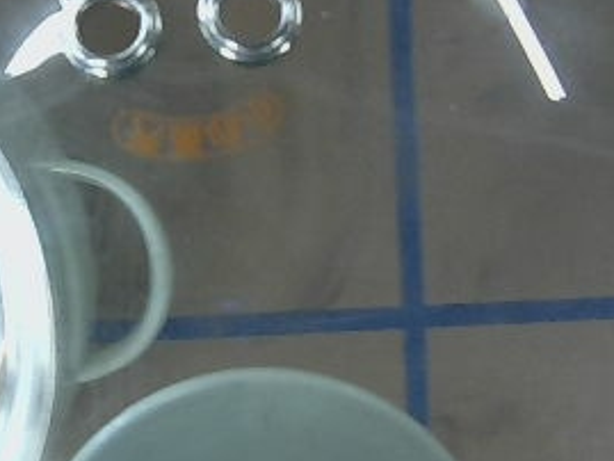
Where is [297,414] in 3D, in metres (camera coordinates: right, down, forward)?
(-0.002, 0.027, 0.158)

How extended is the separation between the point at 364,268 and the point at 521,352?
3.00 inches

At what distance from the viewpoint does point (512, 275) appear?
46.5 centimetres

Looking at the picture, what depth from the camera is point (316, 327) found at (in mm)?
484

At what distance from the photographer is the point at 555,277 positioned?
18.19 inches

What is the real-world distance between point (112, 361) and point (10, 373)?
0.038 meters

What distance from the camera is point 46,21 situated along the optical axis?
0.721ft

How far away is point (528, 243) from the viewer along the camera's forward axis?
0.454 m

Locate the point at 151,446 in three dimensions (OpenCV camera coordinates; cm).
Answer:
(-2.2, 3.1, 15.2)

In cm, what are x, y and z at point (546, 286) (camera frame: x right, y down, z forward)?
(10.1, 2.3, 46.6)

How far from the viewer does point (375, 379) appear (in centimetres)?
48.2

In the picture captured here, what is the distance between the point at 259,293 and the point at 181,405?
26.6cm

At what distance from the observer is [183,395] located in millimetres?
157

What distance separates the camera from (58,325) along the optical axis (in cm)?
29.0

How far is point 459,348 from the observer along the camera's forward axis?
507mm
